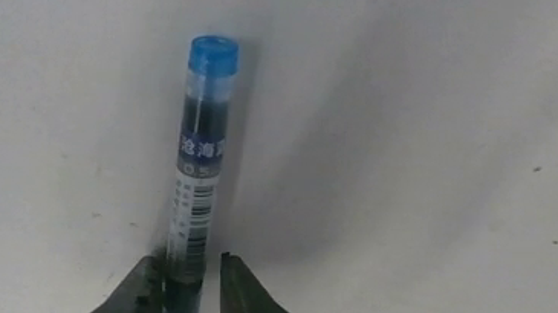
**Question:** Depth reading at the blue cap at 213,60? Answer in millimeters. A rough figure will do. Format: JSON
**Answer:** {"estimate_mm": 116}

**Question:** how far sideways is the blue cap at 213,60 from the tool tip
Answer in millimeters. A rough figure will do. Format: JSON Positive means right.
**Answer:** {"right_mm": 5}

